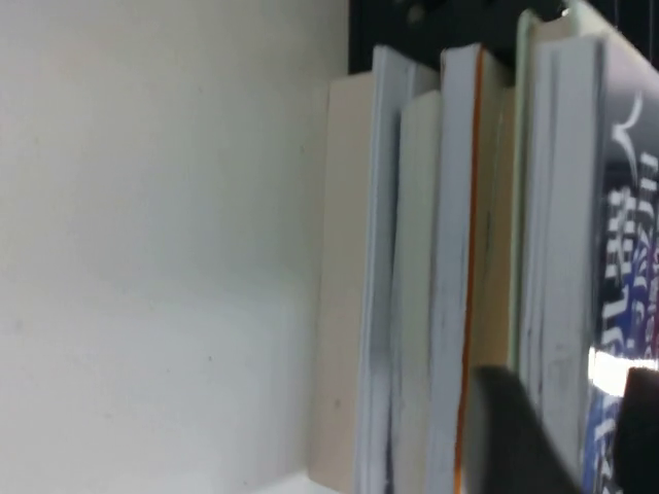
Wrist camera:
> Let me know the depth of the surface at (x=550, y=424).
21.0 cm
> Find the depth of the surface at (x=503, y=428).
8.7 cm
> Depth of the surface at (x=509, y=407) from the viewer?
9.3 cm
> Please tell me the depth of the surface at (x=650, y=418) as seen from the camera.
10.4 cm
